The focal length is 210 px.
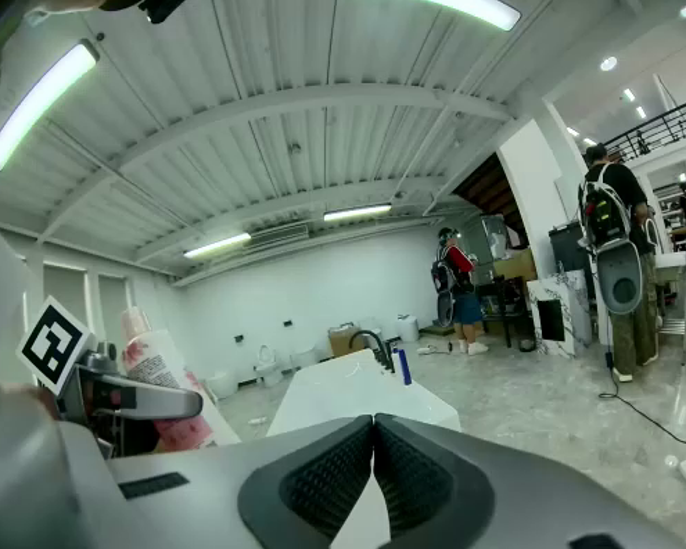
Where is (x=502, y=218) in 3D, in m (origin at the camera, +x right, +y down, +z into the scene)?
(2.861, -1.139, 3.176)

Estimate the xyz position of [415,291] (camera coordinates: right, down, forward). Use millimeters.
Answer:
(1695, 389, 4725)

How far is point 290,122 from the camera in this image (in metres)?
1.962

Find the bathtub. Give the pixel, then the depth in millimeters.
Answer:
[347, 387], 1173 millimeters

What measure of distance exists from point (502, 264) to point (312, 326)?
146.05 inches

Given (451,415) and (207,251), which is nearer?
(451,415)

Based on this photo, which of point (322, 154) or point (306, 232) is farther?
point (306, 232)

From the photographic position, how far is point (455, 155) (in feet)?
9.789

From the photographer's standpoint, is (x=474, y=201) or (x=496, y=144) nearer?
(x=496, y=144)

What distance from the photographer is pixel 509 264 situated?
241.0 cm

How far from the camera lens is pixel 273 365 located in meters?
3.820

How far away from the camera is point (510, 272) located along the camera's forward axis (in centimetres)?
240.2

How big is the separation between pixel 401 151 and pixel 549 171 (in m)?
2.613

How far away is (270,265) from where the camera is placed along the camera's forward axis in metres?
4.538

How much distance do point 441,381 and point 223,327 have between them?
4.304 meters

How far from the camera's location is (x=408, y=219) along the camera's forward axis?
15.626ft

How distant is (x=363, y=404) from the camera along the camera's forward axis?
0.882 metres

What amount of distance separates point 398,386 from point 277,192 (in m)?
3.047
